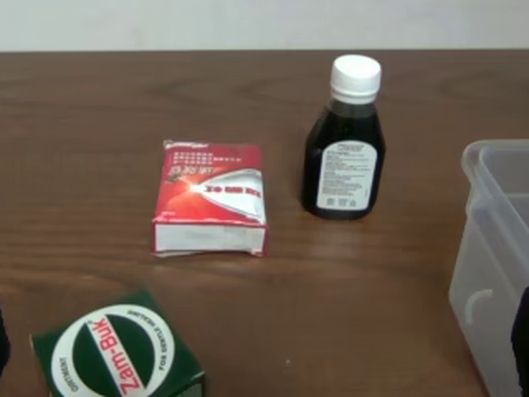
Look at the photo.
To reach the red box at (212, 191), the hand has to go left.
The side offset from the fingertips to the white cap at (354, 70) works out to 6.5 centimeters to the right.
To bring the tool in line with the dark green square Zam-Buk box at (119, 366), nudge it left.
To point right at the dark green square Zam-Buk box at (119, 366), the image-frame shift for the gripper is down.
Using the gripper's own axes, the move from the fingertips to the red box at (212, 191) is 2.2 centimeters to the left, 11.5 centimeters down and 21.9 centimeters forward.
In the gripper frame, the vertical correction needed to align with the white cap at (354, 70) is 4.1 centimeters down.
